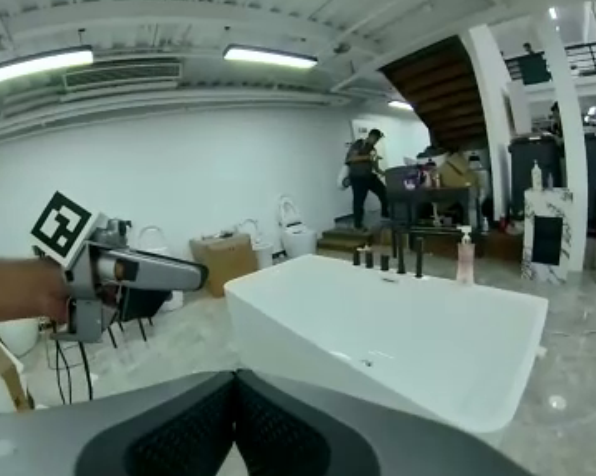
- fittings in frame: Yep
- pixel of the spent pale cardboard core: Not found
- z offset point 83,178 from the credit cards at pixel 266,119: Credit cards not found
